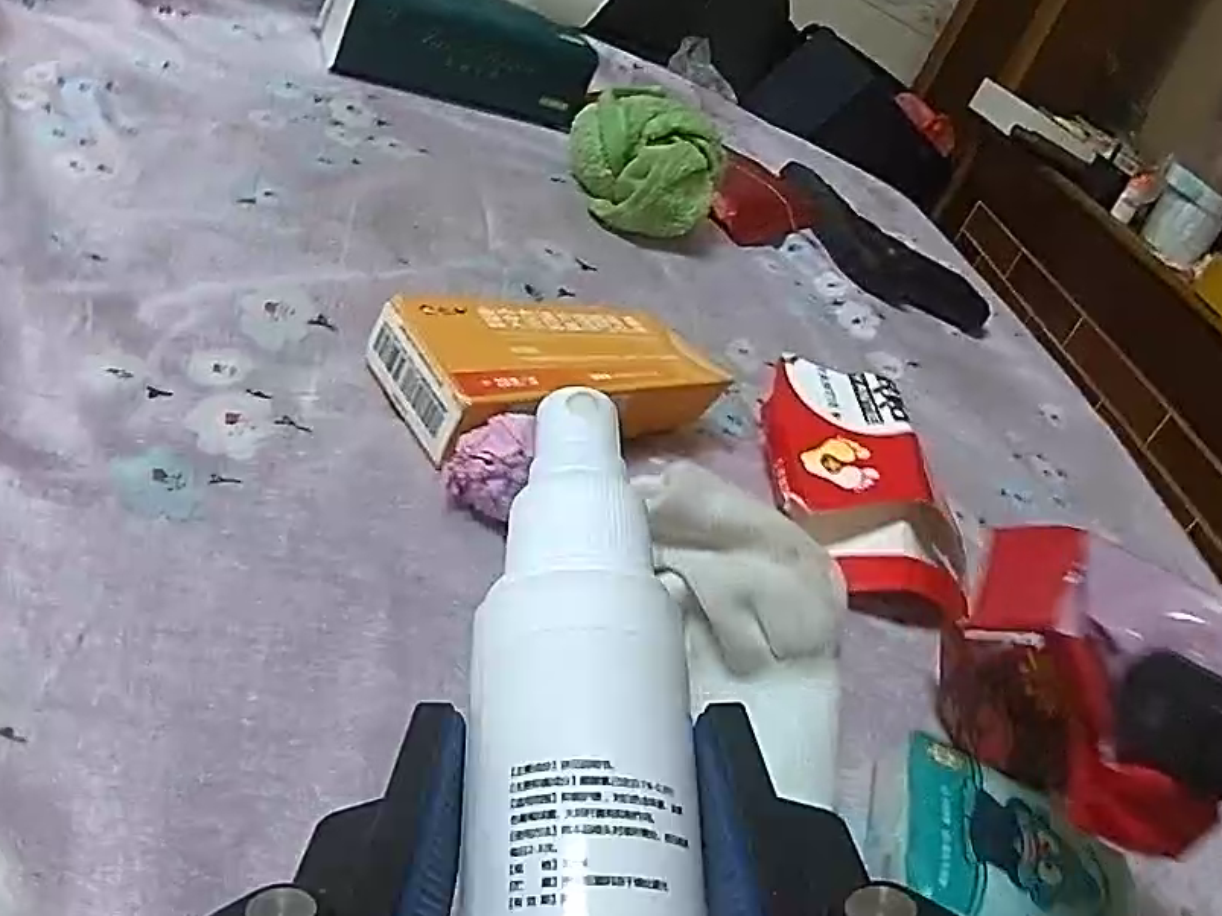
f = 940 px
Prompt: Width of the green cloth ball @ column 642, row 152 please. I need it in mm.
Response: 73 mm

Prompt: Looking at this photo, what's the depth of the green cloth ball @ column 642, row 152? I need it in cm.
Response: 41.1 cm

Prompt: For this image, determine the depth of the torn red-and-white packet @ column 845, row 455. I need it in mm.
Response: 292 mm

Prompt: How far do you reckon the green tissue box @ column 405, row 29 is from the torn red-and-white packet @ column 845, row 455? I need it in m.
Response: 0.323 m

